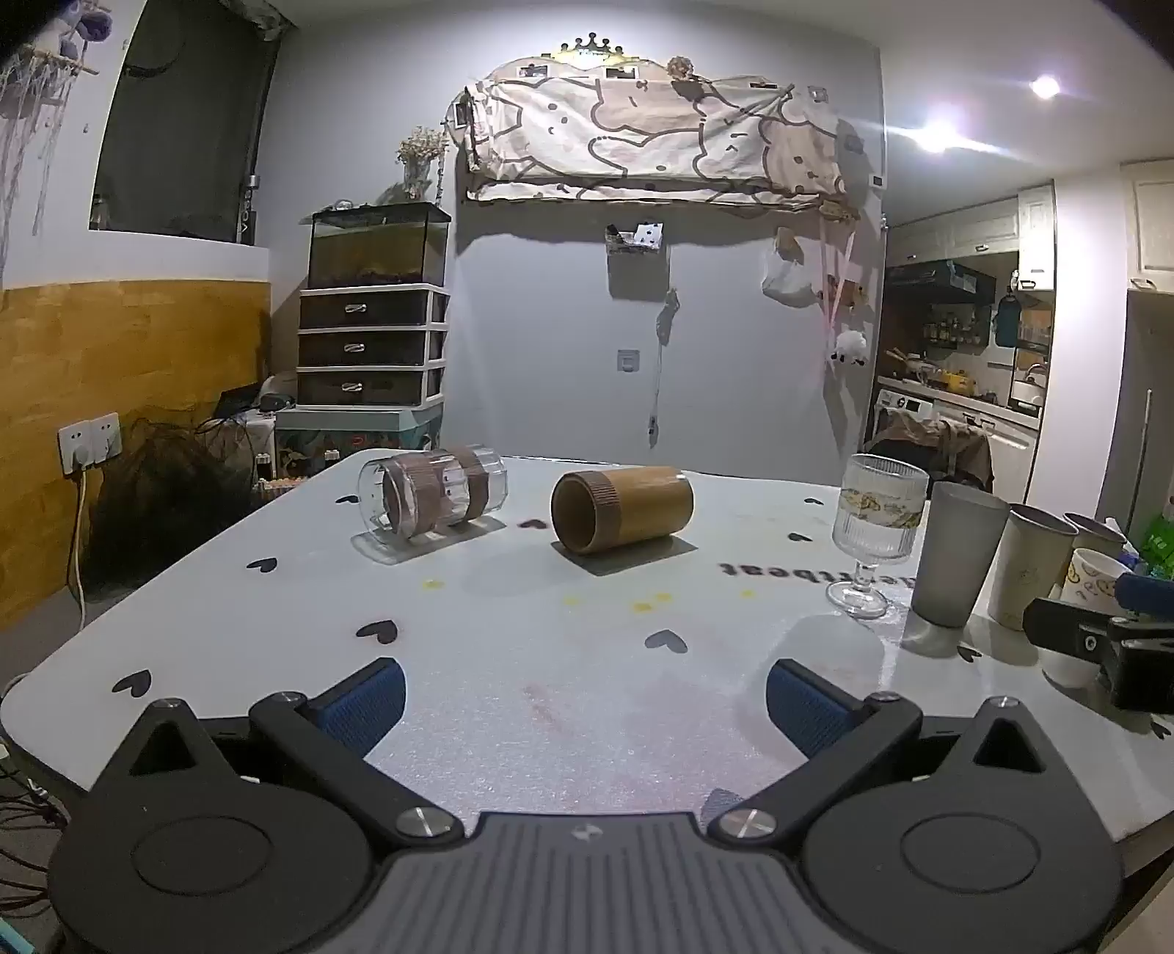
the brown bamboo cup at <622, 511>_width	6.9 centimeters
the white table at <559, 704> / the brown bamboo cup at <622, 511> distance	21.3 centimeters
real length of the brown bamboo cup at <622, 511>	13.6 centimeters
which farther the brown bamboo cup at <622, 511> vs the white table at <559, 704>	the brown bamboo cup
